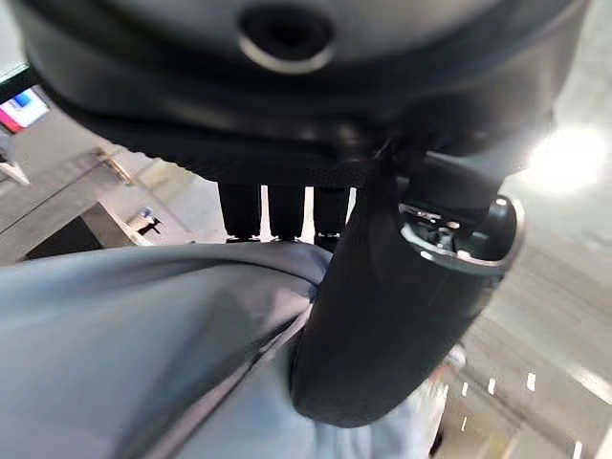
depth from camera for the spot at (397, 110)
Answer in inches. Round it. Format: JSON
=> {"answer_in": 2}
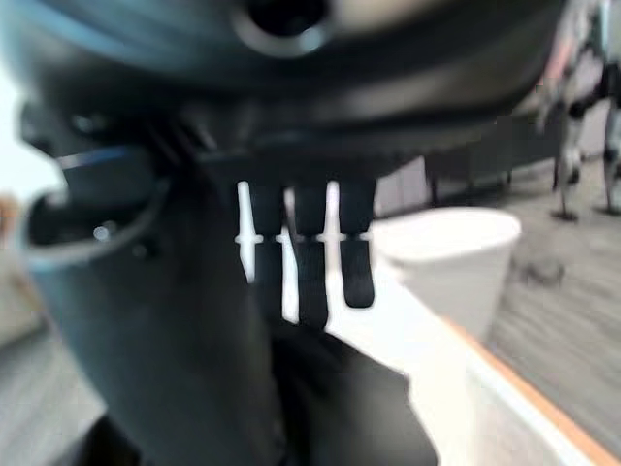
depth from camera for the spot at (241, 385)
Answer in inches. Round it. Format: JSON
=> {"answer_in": 3}
